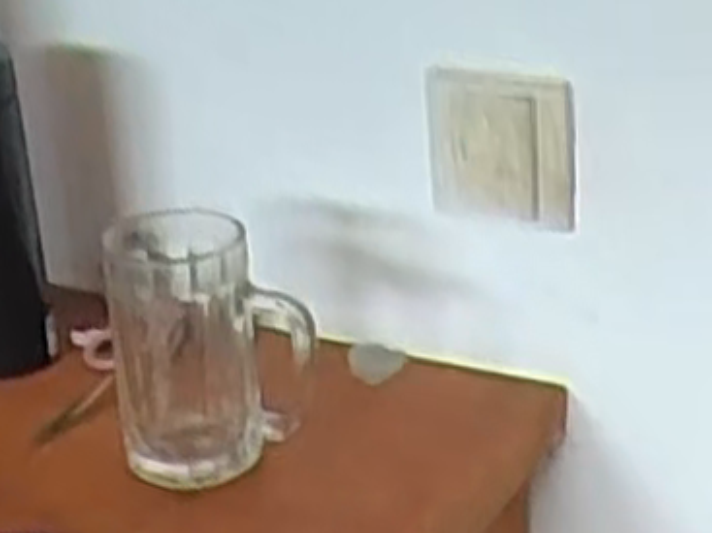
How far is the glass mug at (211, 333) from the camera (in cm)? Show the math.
Endpoints: (199, 208), (199, 491)
True size ≈ 15.8 cm
Size in pixels = 491 − 208 = 283 px
Focal length ≈ 1480 px
Distance from the camera = focal length × true size ÷ size in pixels = 1480 × 15.8 ÷ 283 = 82.6 cm
